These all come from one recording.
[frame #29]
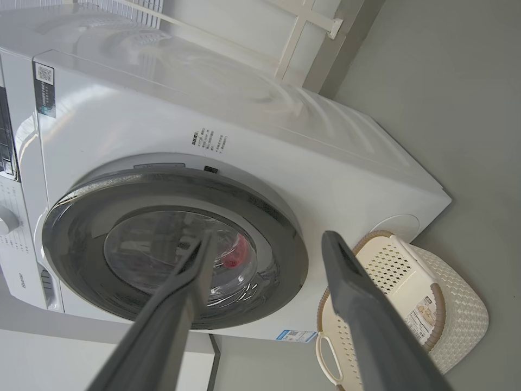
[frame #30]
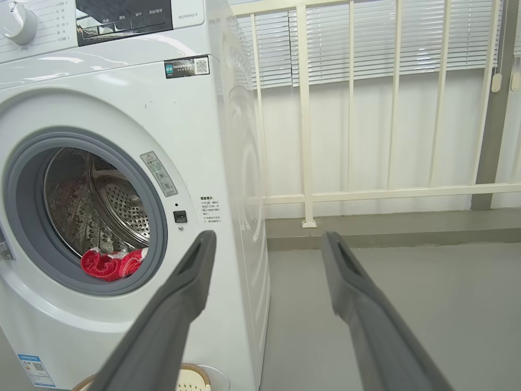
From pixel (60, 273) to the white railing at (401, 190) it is one hundred forty-one centimetres.
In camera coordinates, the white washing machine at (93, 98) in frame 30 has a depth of forty-three centimetres.
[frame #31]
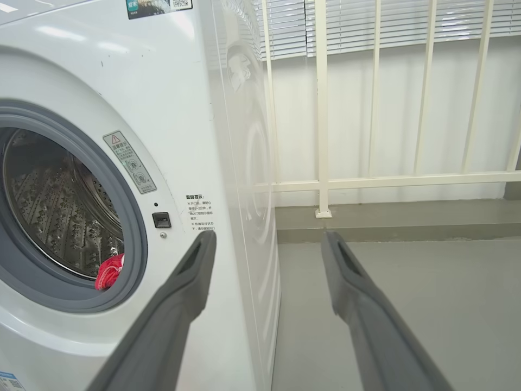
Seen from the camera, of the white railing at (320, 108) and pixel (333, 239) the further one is the white railing at (320, 108).
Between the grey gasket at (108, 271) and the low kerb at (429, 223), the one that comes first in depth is the grey gasket.
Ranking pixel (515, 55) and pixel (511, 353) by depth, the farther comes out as pixel (515, 55).
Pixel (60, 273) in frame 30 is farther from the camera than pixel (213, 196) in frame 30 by ten centimetres.
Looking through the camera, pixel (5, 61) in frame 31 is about thirty-one centimetres away.
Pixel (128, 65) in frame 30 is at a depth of forty-one centimetres.
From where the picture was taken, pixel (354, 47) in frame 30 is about one hundred twenty-eight centimetres away.
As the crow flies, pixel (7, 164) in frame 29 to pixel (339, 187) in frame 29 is fifty-three centimetres.
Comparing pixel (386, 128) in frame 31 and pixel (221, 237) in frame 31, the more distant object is pixel (386, 128) in frame 31.
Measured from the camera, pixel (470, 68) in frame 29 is fifty-nine centimetres away.
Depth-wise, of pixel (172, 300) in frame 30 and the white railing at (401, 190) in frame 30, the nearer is pixel (172, 300) in frame 30.
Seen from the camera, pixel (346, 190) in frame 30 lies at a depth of one hundred forty-nine centimetres.
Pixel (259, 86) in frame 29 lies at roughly sixty-two centimetres from the camera.
